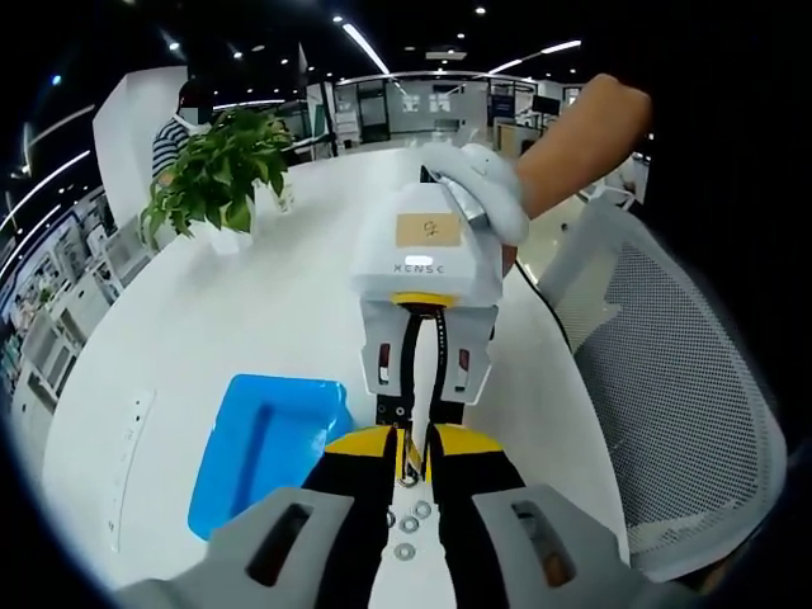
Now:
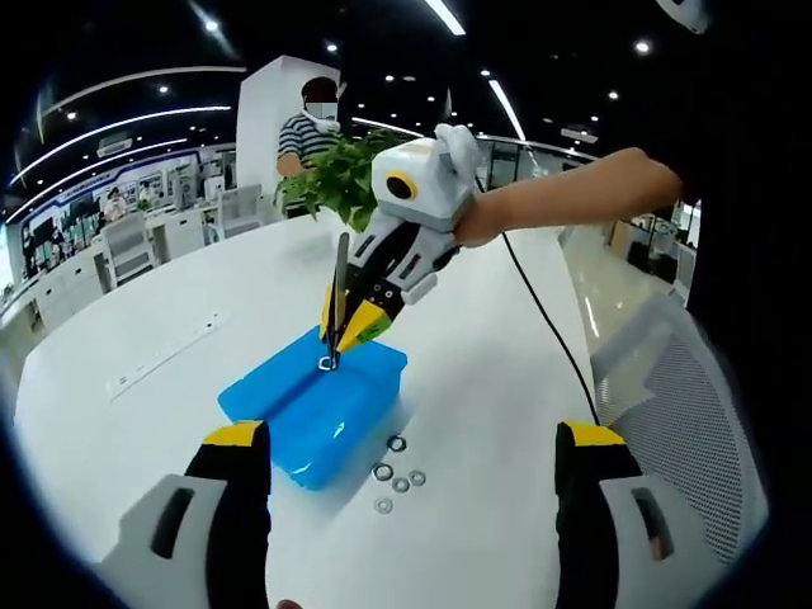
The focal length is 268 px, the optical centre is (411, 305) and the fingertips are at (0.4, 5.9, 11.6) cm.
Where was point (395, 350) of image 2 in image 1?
[321, 381]
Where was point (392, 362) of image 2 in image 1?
[323, 392]
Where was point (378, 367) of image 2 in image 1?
[312, 400]
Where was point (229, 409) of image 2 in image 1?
[199, 528]
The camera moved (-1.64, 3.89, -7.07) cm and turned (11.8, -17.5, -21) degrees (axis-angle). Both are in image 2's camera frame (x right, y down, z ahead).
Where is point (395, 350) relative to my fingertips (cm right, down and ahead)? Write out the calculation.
Match in image 1: (321, 381)
Lens distortion: small
Without the rotation = (321, 381) rotated by (-11.8, 17.5, 21) degrees = (371, 413)
Parallax in y = 413 - 350 = 63 px
Pixels from centre = 413 - 305 = 108 px
Depth = (focal length * move down - pixels from centre * move ahead) / parallax = (268 * 3.89 - 108 * (-7.07)) / 63 = (1042.52 - (-763.56)) / 63 = 1806.08 / 63 = 28.7 cm
Right of the camera = (x - centre x) * depth / focal length = (395 - 411) * 28.7 / 268 = -1.7 cm
Down from the camera = (y - centre y) * depth / focal length = (350 - 305) * 28.7 / 268 = 4.8 cm
From the fingertips = (right, down, depth) - fingertips = (-1.7, 4.8, 28.7) - (0.4, 5.9, 11.6) = (-2.1, -1.1, 17.1) cm
Would the fingertips close on that exact spot? no
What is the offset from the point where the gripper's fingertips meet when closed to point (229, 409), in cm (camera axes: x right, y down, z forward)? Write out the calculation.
Match in image 1: (199, 528)
Lens distortion: too large to triangulate
Depth ≈ 19.6 cm
Right of the camera ≈ -17.2 cm
Down from the camera ≈ 9.8 cm
From the fingertips = (right, down, depth) - fingertips = (-17.2, 9.8, 19.6) - (0.4, 5.9, 11.6) = (-17.6, 3.9, 8.0) cm
Would the fingertips close on that exact spot? no
